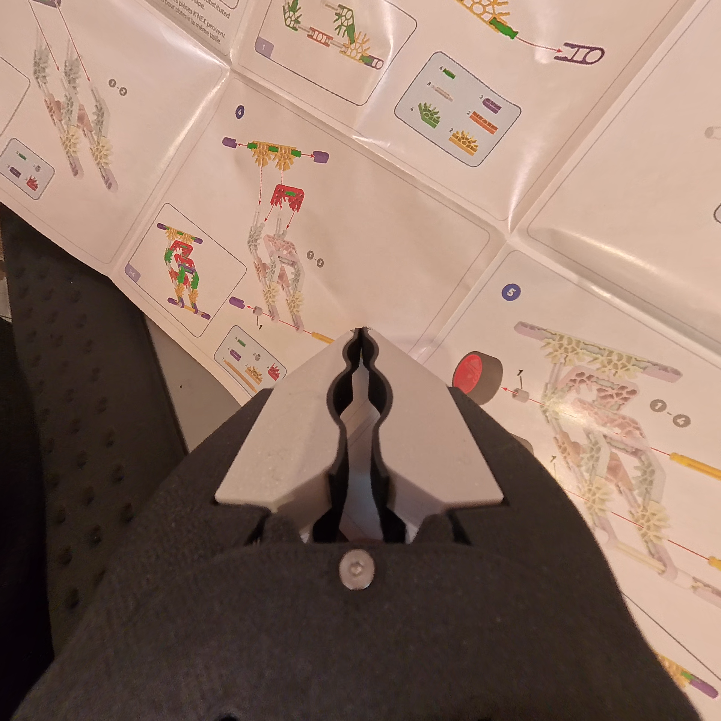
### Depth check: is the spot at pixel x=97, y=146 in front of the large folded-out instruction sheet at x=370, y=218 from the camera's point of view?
Nope

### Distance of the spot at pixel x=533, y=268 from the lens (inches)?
5.3 in

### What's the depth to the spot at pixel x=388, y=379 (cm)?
9.9 cm

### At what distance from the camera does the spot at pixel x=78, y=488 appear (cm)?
17.4 cm

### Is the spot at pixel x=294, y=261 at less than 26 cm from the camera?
Yep

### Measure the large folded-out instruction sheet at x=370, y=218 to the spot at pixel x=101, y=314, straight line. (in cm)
19.1 cm

